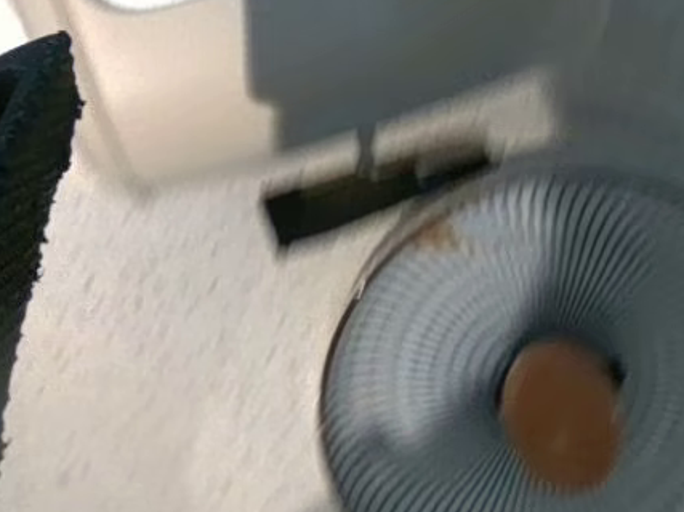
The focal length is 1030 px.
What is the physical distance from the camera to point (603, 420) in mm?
391

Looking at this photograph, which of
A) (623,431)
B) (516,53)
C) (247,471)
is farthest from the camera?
(247,471)

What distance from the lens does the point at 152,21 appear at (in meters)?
0.208

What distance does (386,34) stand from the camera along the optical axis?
0.213 metres

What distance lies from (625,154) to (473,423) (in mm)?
121

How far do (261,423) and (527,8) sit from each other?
0.254 metres

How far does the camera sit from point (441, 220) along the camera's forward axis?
388mm

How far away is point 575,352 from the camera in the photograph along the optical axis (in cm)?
39.4

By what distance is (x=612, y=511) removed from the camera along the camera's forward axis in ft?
1.411

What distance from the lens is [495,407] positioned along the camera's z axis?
41.8 cm

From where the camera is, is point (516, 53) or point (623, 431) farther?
point (623, 431)

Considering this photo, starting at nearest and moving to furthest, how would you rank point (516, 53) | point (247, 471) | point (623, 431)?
point (516, 53) < point (623, 431) < point (247, 471)

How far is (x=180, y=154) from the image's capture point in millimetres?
222

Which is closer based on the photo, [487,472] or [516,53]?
[516,53]

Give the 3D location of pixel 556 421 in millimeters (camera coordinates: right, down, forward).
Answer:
(79, 60, 393)

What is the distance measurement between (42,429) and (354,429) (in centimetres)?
12.5

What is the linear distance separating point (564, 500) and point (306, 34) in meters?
0.277

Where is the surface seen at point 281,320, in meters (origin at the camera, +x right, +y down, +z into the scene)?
(-0.024, 0.025, 0.414)

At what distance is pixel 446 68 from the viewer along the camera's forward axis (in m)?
0.218

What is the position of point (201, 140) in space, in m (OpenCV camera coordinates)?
(-0.030, -0.025, 0.220)

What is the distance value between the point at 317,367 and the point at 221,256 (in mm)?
60

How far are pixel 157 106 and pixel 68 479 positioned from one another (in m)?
0.258
